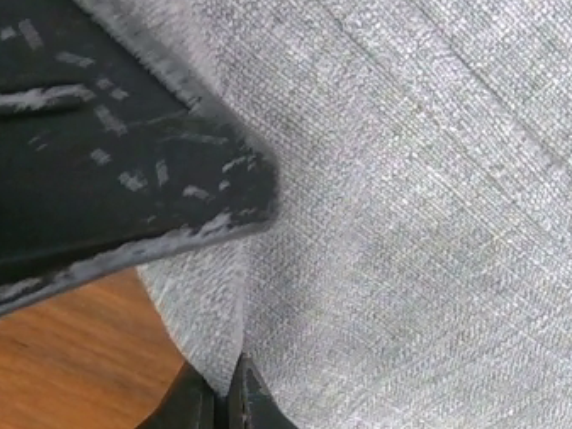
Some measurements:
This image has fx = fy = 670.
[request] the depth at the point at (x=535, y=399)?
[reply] About 17.3 cm
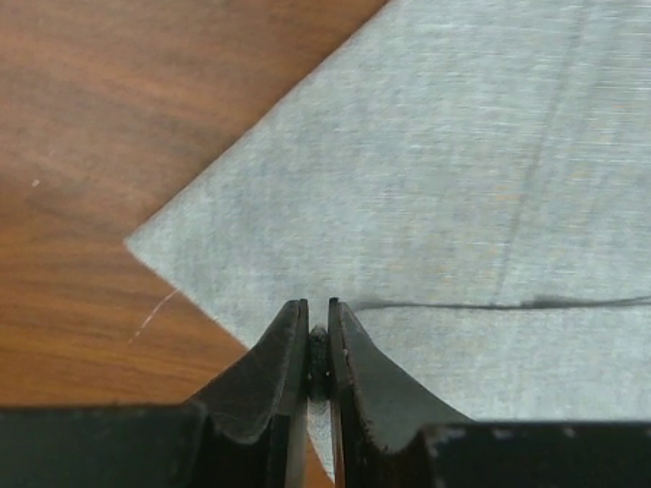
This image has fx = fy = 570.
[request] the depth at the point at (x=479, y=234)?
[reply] About 21.0 cm
